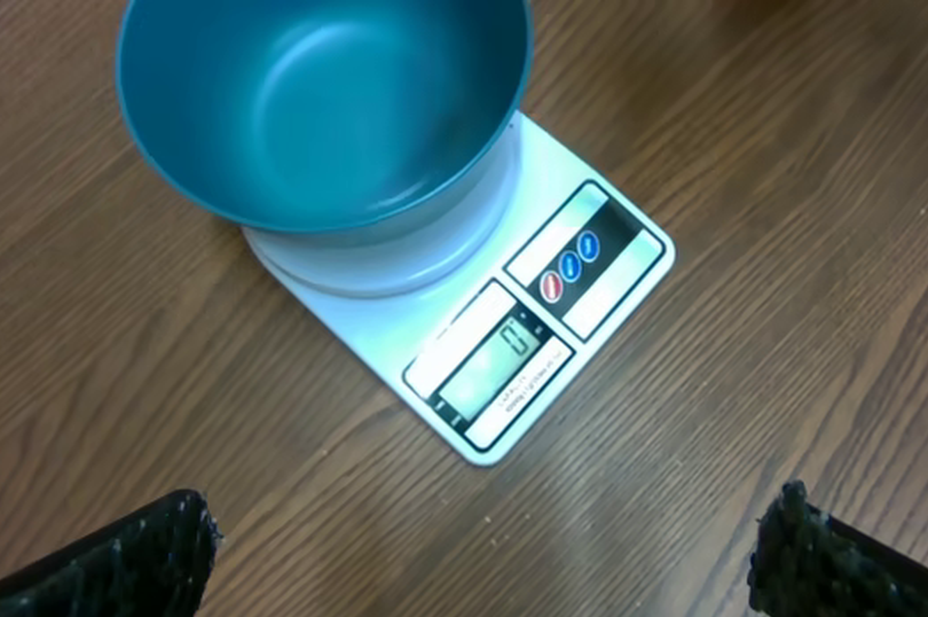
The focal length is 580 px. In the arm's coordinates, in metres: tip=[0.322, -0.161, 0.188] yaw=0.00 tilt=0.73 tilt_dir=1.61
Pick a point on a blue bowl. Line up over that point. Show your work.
Blue bowl: at (316, 107)
Where the gripper would land: (504, 496)
Gap right in the picture ≈ -0.093 m
Gap up in the picture ≈ 0.186 m
Picture right, in the arm's axes = (cos(yaw), sin(yaw)) = (cos(0.00), sin(0.00)) = (1.000, 0.000)
Picture up, in the arm's axes = (-sin(yaw), cos(yaw)) = (0.000, 1.000)
Move = gap right × picture right + gap up × picture up = -0.093 × (1.000, 0.000) + 0.186 × (0.000, 1.000) = (-0.093, 0.186) m
Target = tip + move = (0.322, -0.161) + (-0.093, 0.186) = (0.229, 0.025) m
Distance to move = √((-0.093)² + 0.186²) = 0.208 m
Lined up before the move (within 0.02 m)? 0.208 ≥ 0.02, so no
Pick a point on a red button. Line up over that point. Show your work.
Red button: at (552, 282)
Where the gripper would land: (504, 496)
Gap right in the picture ≈ 0.024 m
Gap up in the picture ≈ 0.103 m
Picture right, in the arm's axes = (cos(yaw), sin(yaw)) = (cos(0.00), sin(0.00)) = (1.000, 0.000)
Picture up, in the arm's axes = (-sin(yaw), cos(yaw)) = (0.000, 1.000)
Move = gap right × picture right + gap up × picture up = 0.024 × (1.000, 0.000) + 0.103 × (0.000, 1.000) = (0.024, 0.103) m
Target = tip + move = (0.322, -0.161) + (0.024, 0.103) = (0.346, -0.058) m
Distance to move = √(0.024² + 0.103²) = 0.106 m
Lined up before the move (within 0.02 m)? 0.106 ≥ 0.02, so no
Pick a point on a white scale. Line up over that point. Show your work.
White scale: at (478, 307)
Where the gripper would land: (504, 496)
Gap right in the picture ≈ -0.012 m
Gap up in the picture ≈ 0.089 m
Picture right, in the arm's axes = (cos(yaw), sin(yaw)) = (cos(0.00), sin(0.00)) = (1.000, 0.000)
Picture up, in the arm's axes = (-sin(yaw), cos(yaw)) = (0.000, 1.000)
Move = gap right × picture right + gap up × picture up = -0.012 × (1.000, 0.000) + 0.089 × (0.000, 1.000) = (-0.012, 0.089) m
Target = tip + move = (0.322, -0.161) + (-0.012, 0.089) = (0.310, -0.072) m
Distance to move = √((-0.012)² + 0.089²) = 0.090 m
Lined up before the move (within 0.02 m)? 0.090 ≥ 0.02, so no
